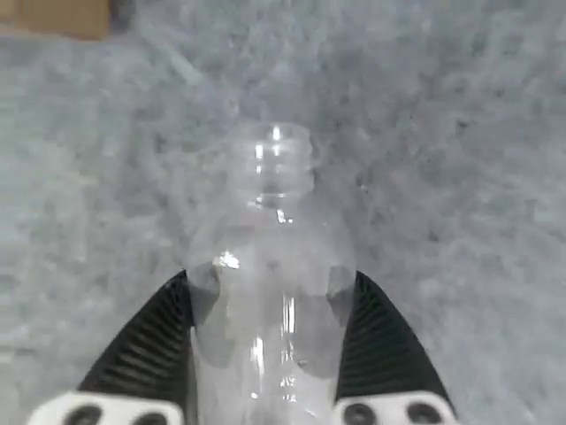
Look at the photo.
Give the depth of the spot at pixel (465, 401) relative to the camera.
Answer:
0.17 m
Give the depth of the spot at pixel (78, 19) relative to the camera.
Answer:
0.10 m
Give the depth of the spot at pixel (522, 233) relative to the camera.
Answer:
0.14 m
